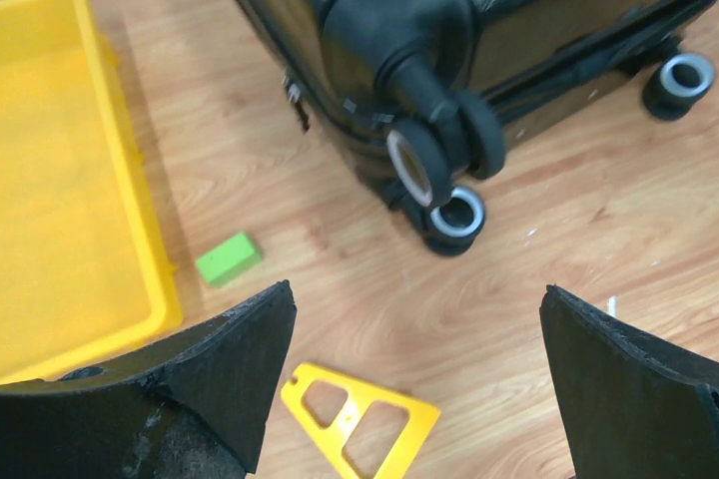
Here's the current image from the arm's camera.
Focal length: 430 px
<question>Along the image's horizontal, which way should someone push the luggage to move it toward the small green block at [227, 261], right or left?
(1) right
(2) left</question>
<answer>(2)</answer>
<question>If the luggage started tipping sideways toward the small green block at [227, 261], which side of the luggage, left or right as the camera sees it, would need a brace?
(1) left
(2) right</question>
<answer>(1)</answer>
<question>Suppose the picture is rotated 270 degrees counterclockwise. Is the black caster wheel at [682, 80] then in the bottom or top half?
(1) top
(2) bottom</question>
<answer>(2)</answer>
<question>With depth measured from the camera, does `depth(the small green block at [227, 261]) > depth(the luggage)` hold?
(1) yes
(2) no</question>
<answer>(1)</answer>
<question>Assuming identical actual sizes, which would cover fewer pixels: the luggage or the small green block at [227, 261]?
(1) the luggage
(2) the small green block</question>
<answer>(2)</answer>
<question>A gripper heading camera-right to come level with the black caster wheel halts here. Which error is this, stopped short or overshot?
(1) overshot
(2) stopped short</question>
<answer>(2)</answer>
